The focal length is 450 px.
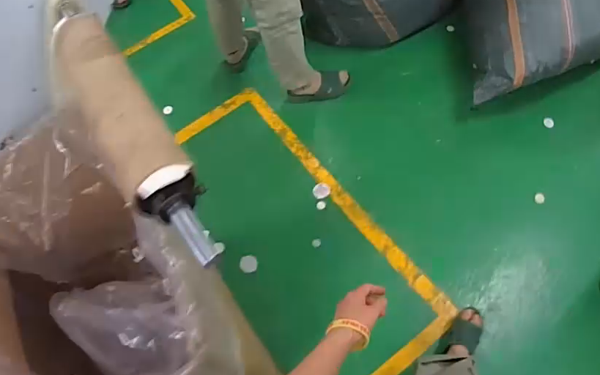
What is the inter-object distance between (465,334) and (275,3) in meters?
1.094

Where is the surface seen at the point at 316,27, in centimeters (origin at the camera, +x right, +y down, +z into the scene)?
(5.6, -63.8, 173.5)

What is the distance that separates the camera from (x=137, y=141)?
1.630 ft

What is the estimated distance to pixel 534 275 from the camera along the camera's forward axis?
4.251ft

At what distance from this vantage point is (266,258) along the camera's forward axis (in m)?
1.421

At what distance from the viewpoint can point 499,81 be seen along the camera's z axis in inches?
53.15

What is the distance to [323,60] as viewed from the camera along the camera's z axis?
1.721m

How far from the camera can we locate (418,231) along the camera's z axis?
54.50 inches

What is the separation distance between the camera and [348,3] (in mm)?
1530

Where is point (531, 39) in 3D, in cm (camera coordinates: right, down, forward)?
(77.4, -48.9, 131.6)

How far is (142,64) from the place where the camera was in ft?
6.050

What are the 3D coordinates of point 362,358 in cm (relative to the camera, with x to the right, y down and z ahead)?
(17.1, 51.6, 127.9)

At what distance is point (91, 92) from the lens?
0.533 meters
